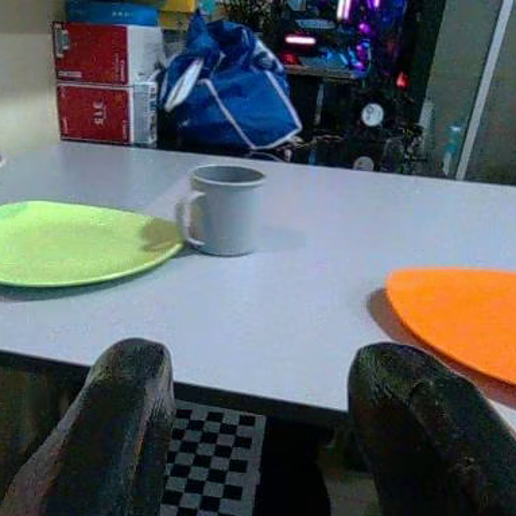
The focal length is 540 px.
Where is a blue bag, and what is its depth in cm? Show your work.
Pixel: (227, 93)
Edge pixels: (159, 80), (288, 91)
Size in pixels = √((288 − 159)² + (91 − 80)²) = 129 px
True size ≈ 24.2 cm
Distance = focal length × true size ÷ size in pixels = 540 × 24.2 ÷ 129 = 101.3 cm
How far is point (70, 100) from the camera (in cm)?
100.2
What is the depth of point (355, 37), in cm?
133.8
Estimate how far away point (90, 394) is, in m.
0.08
